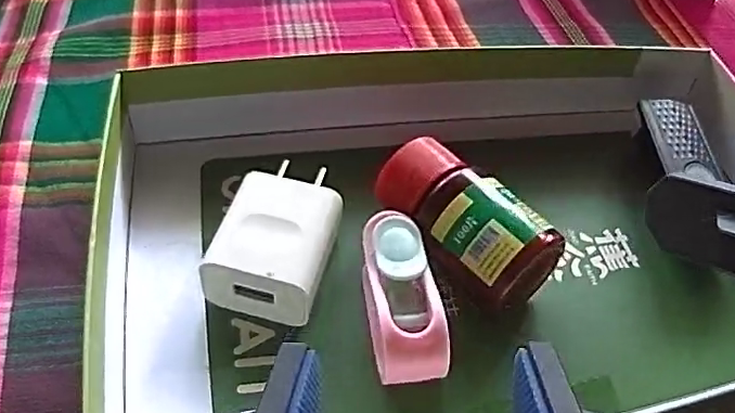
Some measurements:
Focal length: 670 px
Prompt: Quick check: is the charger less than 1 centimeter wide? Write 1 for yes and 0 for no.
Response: 0

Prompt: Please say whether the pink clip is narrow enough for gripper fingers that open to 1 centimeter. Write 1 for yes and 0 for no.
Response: 0

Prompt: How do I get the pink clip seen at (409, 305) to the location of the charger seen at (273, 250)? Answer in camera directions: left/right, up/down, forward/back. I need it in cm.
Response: Left 4 centimeters, up 1 centimeter and forward 0 centimeters.

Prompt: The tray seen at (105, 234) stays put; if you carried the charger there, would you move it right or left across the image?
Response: Left.

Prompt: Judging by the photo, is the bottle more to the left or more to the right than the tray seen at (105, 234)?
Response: Right.

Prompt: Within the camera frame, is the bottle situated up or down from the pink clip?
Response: Up.

